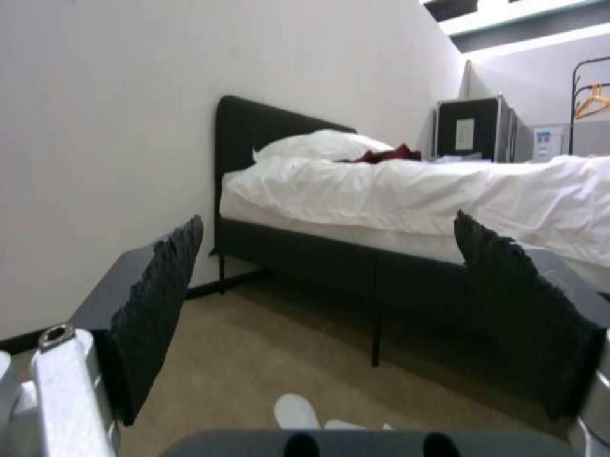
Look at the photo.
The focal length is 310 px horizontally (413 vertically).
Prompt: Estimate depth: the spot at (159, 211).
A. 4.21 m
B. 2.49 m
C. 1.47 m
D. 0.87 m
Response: C

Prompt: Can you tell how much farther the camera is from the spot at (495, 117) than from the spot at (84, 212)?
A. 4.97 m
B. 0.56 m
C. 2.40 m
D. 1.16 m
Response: C

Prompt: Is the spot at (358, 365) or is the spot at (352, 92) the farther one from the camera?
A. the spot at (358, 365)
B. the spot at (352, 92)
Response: B

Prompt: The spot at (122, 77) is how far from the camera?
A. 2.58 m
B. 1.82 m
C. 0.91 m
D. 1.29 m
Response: D

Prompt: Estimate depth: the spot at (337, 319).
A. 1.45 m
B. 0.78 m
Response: A

